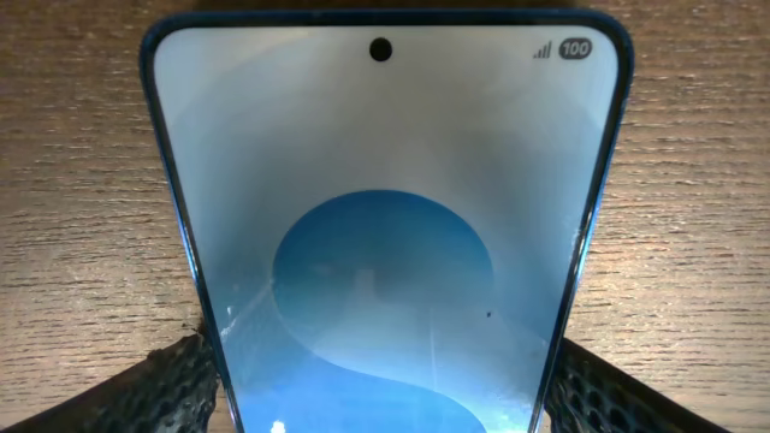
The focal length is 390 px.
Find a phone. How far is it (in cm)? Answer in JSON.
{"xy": [386, 138], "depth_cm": 6.2}
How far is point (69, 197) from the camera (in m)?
0.079
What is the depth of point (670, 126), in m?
0.071
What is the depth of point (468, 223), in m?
0.069
